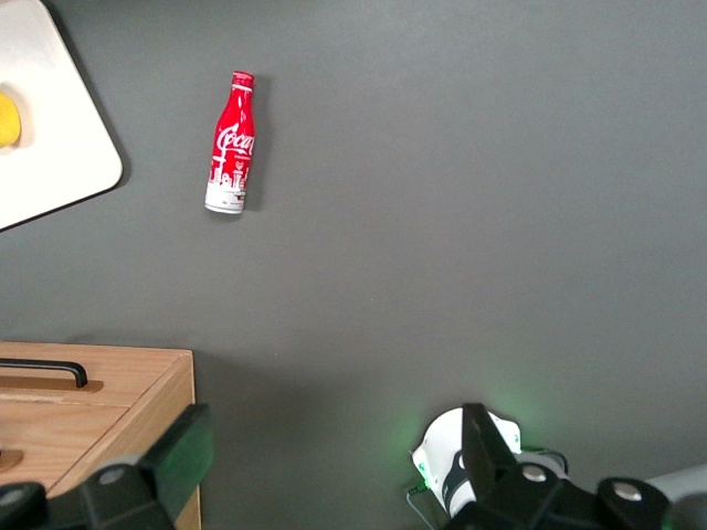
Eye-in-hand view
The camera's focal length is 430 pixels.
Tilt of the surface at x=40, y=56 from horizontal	2°
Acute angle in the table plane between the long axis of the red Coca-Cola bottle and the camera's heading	14°
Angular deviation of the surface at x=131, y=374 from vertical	2°
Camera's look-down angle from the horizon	76°
